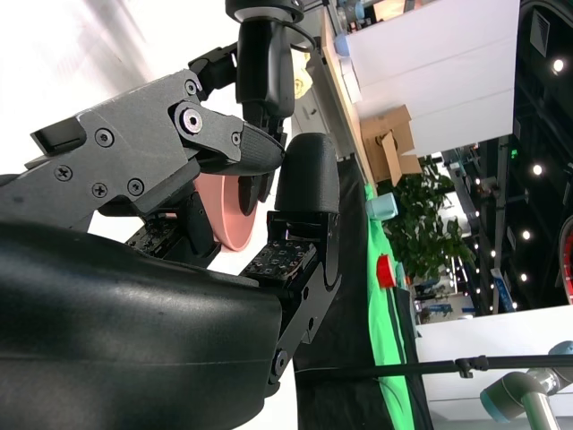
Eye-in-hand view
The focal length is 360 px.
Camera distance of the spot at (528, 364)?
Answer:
69.1 cm
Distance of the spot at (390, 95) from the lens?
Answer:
217.1 cm
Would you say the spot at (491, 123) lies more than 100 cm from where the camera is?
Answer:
yep
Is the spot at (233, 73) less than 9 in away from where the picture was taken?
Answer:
nope
